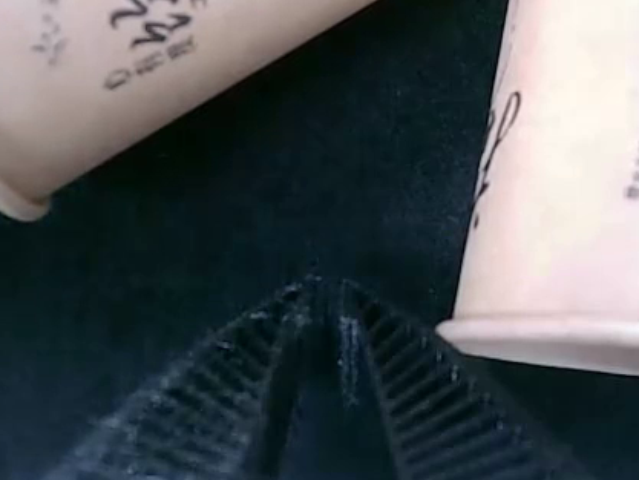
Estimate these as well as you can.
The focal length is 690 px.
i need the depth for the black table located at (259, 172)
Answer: About 14.4 cm
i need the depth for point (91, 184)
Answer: About 14.2 cm
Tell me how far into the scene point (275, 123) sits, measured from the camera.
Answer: About 14.5 cm
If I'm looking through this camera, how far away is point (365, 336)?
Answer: About 11.5 cm
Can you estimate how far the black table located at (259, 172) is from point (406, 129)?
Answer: About 3.3 cm
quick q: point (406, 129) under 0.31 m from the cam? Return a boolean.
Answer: True
